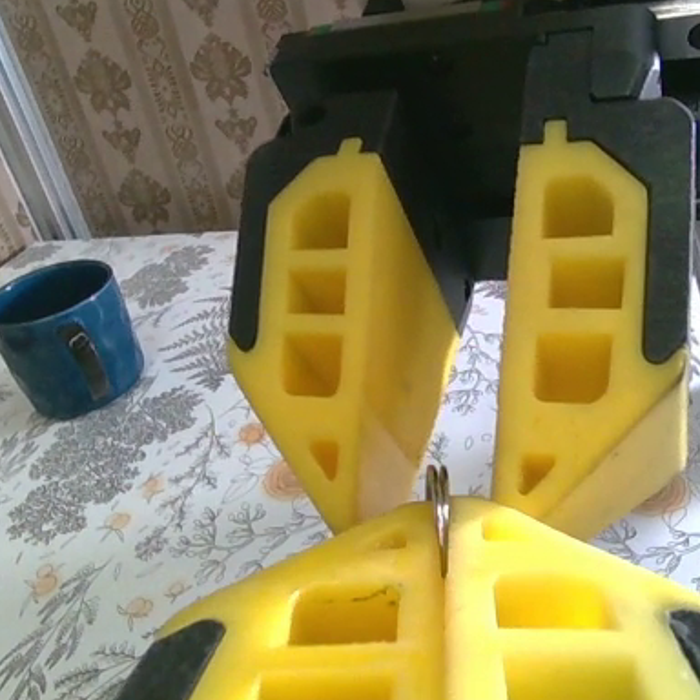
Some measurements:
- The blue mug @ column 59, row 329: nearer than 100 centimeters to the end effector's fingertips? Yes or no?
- yes
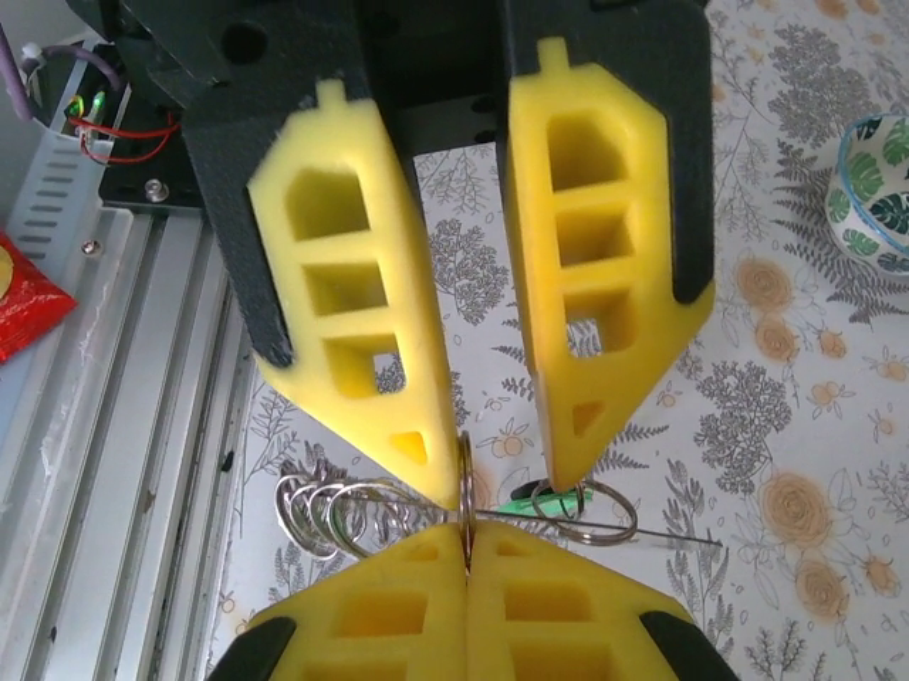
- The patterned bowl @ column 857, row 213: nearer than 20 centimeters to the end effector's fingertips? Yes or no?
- no
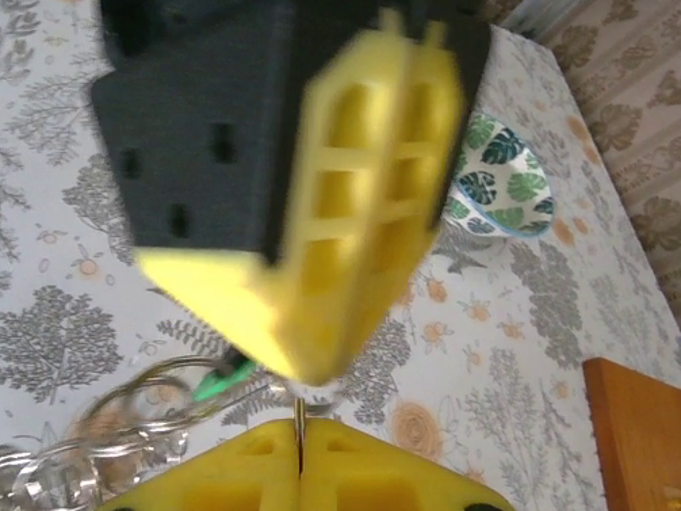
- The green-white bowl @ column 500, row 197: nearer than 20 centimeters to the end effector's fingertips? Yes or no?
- no
